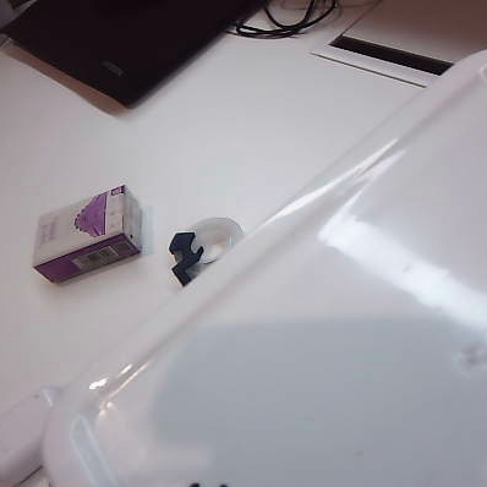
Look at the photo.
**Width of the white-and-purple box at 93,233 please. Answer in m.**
I'd say 0.051 m.

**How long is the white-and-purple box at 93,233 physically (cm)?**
8.1 cm.

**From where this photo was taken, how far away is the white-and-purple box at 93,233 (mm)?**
Approximately 394 mm.

